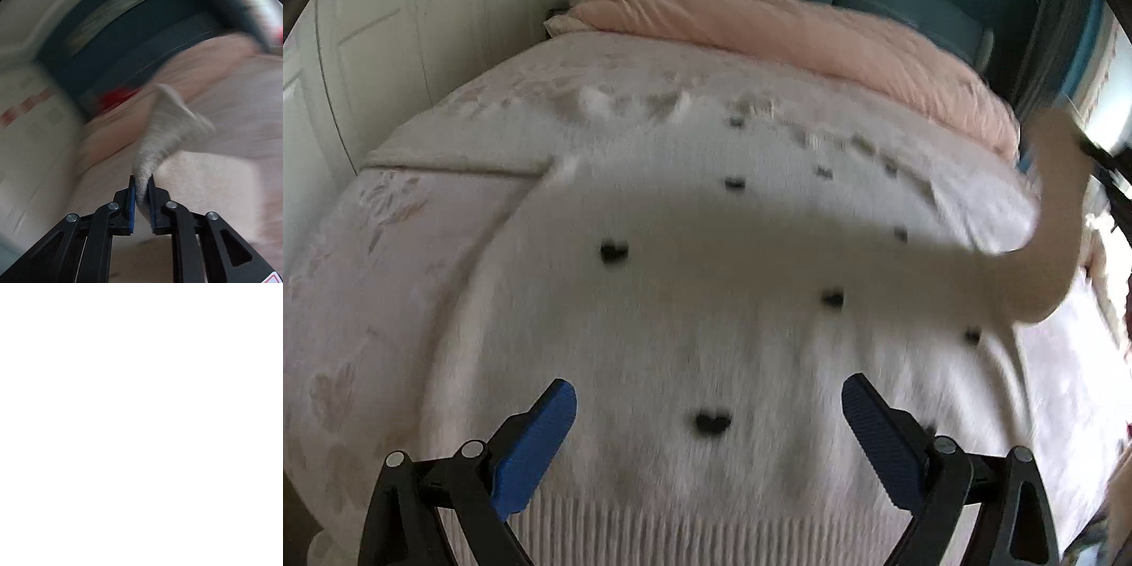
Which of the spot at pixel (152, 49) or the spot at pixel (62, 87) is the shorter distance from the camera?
The spot at pixel (152, 49).
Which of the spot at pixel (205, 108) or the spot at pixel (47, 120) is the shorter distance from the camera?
The spot at pixel (205, 108).
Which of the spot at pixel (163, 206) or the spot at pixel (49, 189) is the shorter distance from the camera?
The spot at pixel (163, 206).
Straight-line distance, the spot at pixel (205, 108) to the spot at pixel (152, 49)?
46.7 inches.
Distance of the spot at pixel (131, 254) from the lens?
10.0 inches.
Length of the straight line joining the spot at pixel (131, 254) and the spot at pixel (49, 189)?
51.8 inches.
